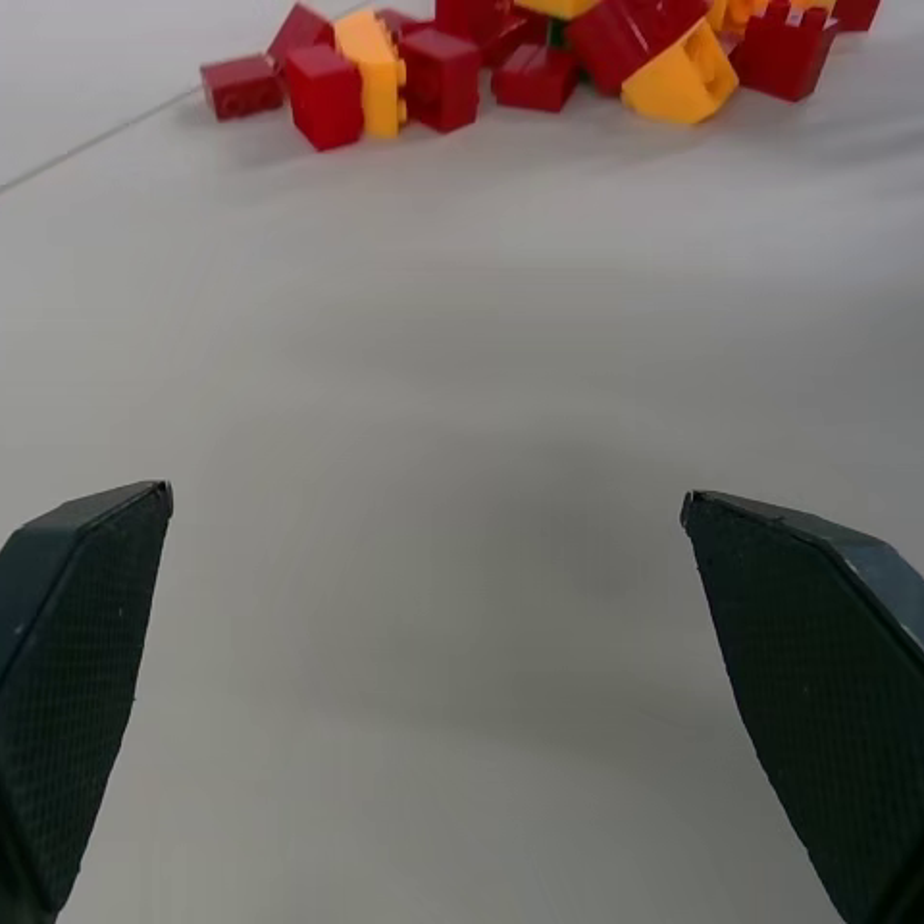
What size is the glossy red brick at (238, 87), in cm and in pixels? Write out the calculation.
Actual span ~ 3.1 cm
Edge pixels: (206, 95), (277, 78)
Span in the image = sqrt((277 - 206)**2 + (95 - 78)**2) = 73 px
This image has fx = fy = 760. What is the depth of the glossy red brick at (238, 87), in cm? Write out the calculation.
Distance from the camera = focal length * actual span / span in the image = 760 * 3.1 / 73 = 32.3 cm
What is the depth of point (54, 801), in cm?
6.7
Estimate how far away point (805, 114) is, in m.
0.289
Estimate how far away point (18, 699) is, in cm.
6.1
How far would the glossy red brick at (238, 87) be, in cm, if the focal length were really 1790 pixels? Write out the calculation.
Distance from the camera = focal length * actual span / span in the image = 1790 * 3.1 / 73 = 76.0 cm
